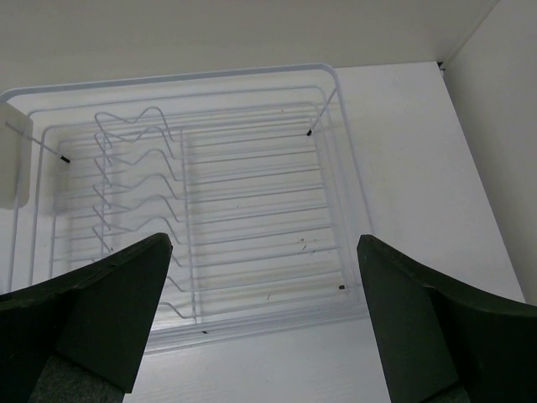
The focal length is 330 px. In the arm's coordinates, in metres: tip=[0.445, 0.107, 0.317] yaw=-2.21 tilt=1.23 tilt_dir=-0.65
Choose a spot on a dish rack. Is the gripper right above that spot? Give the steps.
Dish rack: at (233, 163)
Going straight down, the gripper lands at: (264, 295)
Error right in the picture ≈ -0.049 m
Error up in the picture ≈ 0.187 m
Picture right, in the arm's axes = (cos(yaw), sin(yaw)) = (cos(-2.21), sin(-2.21)) = (-0.597, -0.803)
Picture up, in the arm's axes = (-sin(yaw), cos(yaw)) = (0.803, -0.597)
Move = error right × picture right + error up × picture up = -0.049 × (-0.597, -0.803) + 0.187 × (0.803, -0.597) = (0.179, -0.072) m
Goal = tip + move = (0.445, 0.107) + (0.179, -0.072) = (0.624, 0.035) m
Length of the move = √(0.179² + (-0.072)²) = 0.193 m
Lined up (within 0.02 m)? 0.193 ≥ 0.02, so no
